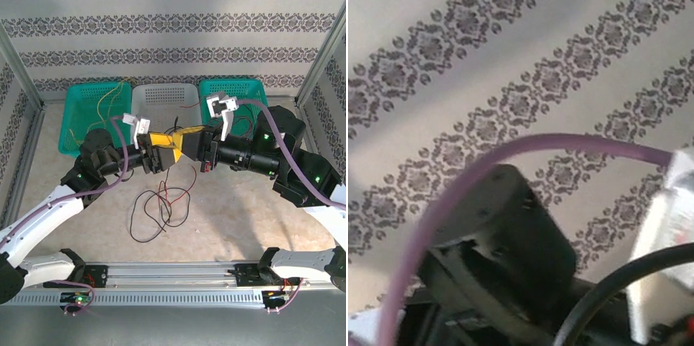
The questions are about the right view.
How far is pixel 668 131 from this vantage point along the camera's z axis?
858 millimetres

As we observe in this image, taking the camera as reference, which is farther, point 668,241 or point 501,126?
point 501,126

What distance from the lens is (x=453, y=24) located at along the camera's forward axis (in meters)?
0.689

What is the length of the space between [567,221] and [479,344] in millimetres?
579

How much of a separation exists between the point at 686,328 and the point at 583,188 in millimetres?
624

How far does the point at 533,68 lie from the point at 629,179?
0.253m

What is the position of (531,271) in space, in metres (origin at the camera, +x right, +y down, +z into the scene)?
(0.005, 0.045, 0.233)

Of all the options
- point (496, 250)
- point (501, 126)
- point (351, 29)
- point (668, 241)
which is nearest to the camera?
point (668, 241)

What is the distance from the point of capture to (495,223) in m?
0.221

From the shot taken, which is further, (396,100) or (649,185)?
(649,185)

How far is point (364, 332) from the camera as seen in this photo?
0.320 m

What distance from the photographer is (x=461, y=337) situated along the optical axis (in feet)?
0.863

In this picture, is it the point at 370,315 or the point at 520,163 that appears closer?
the point at 370,315

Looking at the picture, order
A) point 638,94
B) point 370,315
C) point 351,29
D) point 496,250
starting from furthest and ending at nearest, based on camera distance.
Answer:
point 638,94
point 351,29
point 370,315
point 496,250

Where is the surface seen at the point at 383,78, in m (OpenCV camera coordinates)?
(-0.175, -0.120, 0.674)

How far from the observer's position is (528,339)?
24.3cm

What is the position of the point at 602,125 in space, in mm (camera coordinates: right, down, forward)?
(128, -74, 809)

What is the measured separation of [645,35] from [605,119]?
0.140 m

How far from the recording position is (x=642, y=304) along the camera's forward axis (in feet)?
0.639

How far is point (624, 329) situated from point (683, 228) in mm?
59

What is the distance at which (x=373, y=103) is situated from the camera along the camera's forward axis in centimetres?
67.7

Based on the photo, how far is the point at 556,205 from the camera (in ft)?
2.672

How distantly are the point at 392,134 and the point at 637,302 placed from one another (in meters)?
0.554
